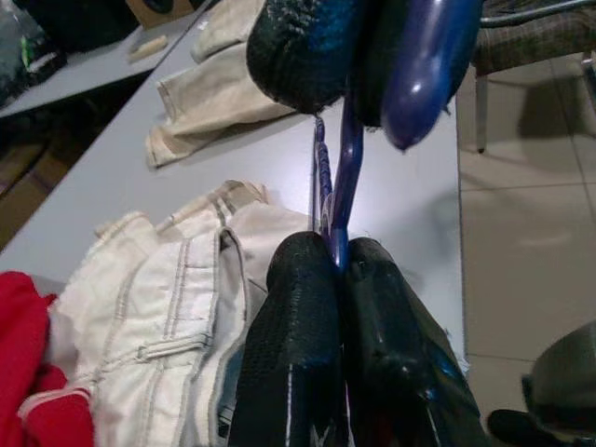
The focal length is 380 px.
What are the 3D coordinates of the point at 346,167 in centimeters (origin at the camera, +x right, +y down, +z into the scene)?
(0.9, -1.2, 7.9)

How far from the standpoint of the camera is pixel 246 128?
0.537 metres

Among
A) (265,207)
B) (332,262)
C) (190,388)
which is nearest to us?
(332,262)

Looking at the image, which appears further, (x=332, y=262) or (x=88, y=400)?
(x=88, y=400)

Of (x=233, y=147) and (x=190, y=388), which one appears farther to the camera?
(x=233, y=147)

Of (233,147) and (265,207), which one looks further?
(233,147)

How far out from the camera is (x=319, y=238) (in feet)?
0.282

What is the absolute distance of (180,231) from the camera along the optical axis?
42.2 cm

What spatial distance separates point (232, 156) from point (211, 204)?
0.100 meters

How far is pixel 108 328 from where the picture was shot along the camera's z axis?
11.12 inches

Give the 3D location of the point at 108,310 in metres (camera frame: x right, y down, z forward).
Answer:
(-0.156, 0.068, 0.304)

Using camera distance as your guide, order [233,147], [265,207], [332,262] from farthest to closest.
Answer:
[233,147] → [265,207] → [332,262]

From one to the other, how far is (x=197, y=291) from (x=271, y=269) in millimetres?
218

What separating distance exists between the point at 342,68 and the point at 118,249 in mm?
399

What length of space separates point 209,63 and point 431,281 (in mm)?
503

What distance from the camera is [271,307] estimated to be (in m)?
0.066

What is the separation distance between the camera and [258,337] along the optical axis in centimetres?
6.2

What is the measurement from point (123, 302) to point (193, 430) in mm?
151

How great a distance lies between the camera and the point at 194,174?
1.686ft

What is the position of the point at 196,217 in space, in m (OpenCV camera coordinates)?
(-0.120, -0.009, 0.431)

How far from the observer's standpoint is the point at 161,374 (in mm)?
217

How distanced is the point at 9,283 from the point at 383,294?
1.673ft

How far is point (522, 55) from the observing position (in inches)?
34.32
